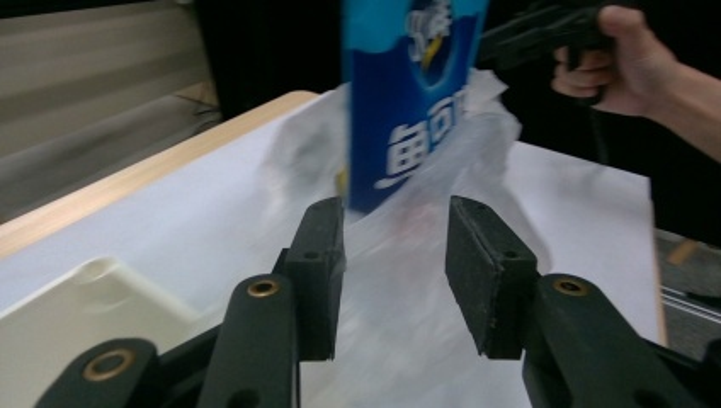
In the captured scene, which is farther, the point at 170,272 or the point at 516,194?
the point at 516,194

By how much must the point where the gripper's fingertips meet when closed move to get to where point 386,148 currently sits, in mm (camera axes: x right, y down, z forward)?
(4, -37, 86)

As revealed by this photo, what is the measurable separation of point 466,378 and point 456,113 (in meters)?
0.19

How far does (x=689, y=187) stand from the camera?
1.23m

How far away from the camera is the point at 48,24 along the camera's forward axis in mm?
1199

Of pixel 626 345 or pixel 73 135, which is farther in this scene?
pixel 73 135

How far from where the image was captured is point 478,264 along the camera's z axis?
0.266 ft

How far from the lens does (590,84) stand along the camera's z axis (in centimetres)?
36.1

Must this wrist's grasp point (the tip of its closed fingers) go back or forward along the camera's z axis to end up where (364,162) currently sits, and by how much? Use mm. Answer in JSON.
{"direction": "forward", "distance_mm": 79}

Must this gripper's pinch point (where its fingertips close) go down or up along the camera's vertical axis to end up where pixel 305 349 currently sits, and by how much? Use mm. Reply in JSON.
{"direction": "down", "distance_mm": 23}

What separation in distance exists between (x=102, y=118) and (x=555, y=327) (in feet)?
5.79

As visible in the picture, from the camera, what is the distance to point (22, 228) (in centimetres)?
37.1

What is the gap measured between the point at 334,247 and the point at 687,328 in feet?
5.18

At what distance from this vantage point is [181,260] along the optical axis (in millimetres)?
326

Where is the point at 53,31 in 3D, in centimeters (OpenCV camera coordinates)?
(-102.2, -57.4, 121.6)

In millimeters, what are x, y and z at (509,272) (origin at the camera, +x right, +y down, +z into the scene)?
(29, 14, 73)

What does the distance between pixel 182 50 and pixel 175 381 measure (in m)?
1.92

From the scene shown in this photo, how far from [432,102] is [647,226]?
13.42 inches

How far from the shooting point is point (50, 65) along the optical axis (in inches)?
48.53

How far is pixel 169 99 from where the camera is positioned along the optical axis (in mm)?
2137

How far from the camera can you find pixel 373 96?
6.94 inches

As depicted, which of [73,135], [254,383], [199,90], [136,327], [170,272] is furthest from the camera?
[199,90]

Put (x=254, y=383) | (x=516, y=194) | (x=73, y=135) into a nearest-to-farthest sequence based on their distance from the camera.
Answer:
(x=254, y=383) < (x=516, y=194) < (x=73, y=135)

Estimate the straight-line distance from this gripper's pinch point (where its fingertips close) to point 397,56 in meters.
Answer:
0.10

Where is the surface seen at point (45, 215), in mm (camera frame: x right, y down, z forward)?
(-337, 12, 389)

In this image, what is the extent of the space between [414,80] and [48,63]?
1.54 meters

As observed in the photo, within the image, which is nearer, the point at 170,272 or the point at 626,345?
the point at 626,345
